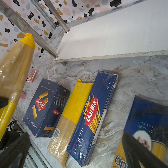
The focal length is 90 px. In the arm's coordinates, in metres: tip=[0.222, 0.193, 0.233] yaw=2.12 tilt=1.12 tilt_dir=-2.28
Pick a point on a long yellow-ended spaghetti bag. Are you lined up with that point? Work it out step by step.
Long yellow-ended spaghetti bag: at (9, 70)
Where the gripper would land if lowered straight down: (120, 144)
Offset right in the picture ≈ -0.148 m
Offset up in the picture ≈ 0.122 m
Picture right, in the arm's axes = (cos(yaw), sin(yaw)) = (cos(2.12), sin(2.12)) = (-0.522, 0.853)
Picture up, in the arm's axes = (-sin(yaw), cos(yaw)) = (-0.853, -0.522)
Move = offset right × picture right + offset up × picture up = -0.148 × (-0.522, 0.853) + 0.122 × (-0.853, -0.522) = (-0.027, -0.190) m
Goal = tip + move = (0.222, 0.193) + (-0.027, -0.190) = (0.195, 0.003) m
Length of the move = √((-0.027)² + (-0.190)²) = 0.192 m
Lined up (within 0.02 m)? 0.192 ≥ 0.02, so no
